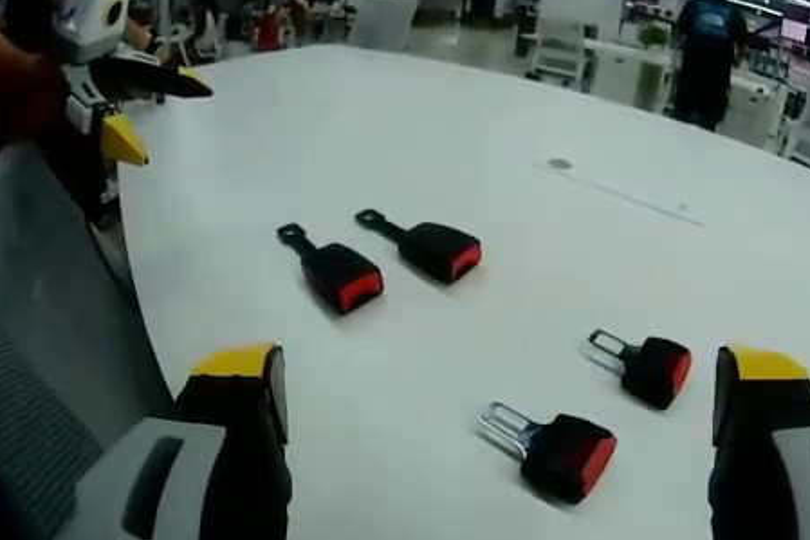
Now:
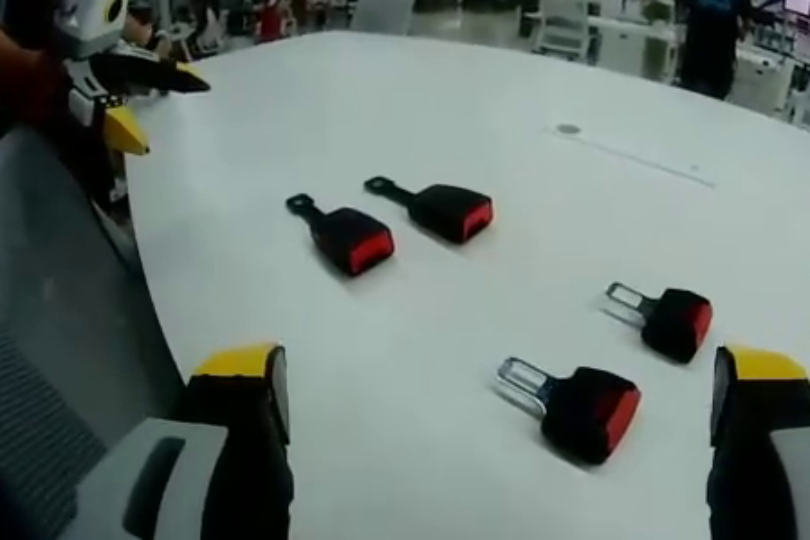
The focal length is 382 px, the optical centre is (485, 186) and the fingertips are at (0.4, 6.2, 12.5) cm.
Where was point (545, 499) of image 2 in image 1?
[523, 535]
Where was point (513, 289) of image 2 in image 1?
[498, 333]
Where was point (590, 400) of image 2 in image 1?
[568, 445]
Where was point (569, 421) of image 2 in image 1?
[547, 465]
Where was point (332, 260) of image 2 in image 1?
[323, 297]
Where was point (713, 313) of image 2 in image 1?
[692, 361]
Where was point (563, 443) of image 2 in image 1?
[542, 484]
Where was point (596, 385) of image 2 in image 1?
[574, 432]
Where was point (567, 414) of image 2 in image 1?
[545, 458]
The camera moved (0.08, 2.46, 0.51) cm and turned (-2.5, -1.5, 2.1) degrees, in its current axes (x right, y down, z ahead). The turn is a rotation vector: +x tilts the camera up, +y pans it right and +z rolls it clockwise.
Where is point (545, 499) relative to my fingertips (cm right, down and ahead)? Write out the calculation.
Same point in image 1: (523, 535)
Lens distortion: too large to triangulate
Depth by eye ≈ 15.2 cm
Right of the camera ≈ 3.2 cm
Down from the camera ≈ 16.8 cm
From the fingertips = (right, down, depth) − fingertips = (3.2, 16.8, 15.2) − (0.4, 6.2, 12.5) = (2.8, 10.6, 2.7) cm
Between the fingers? no
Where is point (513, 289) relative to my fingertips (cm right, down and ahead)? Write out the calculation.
Same point in image 1: (498, 333)
Lens distortion: too large to triangulate
Depth by eye ≈ 30.1 cm
Right of the camera ≈ 2.2 cm
Down from the camera ≈ 8.4 cm
From the fingertips = (right, down, depth) − fingertips = (2.2, 8.4, 30.1) − (0.4, 6.2, 12.5) = (1.8, 2.2, 17.6) cm
Between the fingers? no
